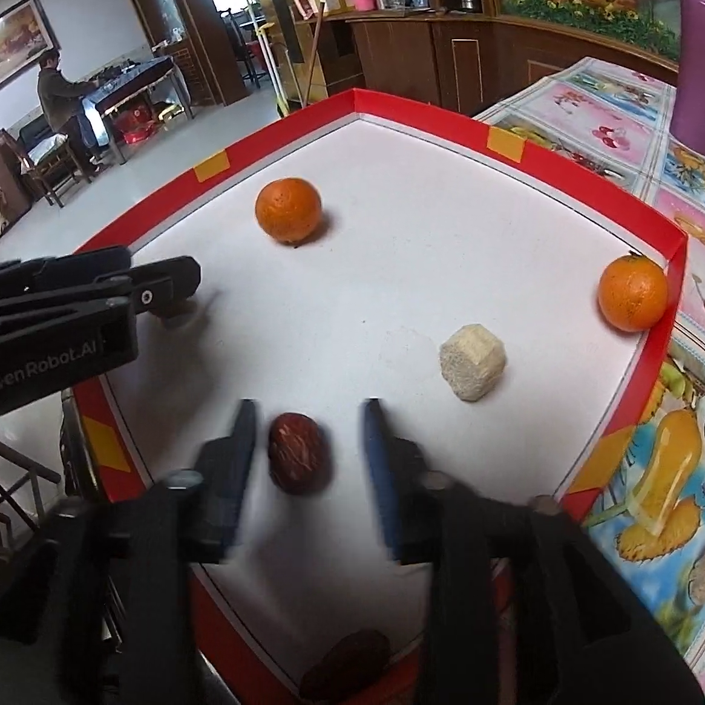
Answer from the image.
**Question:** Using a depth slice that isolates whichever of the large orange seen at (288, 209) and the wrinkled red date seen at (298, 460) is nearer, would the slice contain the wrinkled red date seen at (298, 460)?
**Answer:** yes

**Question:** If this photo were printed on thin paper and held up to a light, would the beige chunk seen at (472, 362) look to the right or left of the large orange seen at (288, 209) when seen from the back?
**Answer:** left

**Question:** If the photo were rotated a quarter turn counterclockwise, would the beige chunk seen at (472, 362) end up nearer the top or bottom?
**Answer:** top

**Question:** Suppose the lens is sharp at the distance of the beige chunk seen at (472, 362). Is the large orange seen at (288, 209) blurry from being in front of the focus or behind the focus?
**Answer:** behind the focus

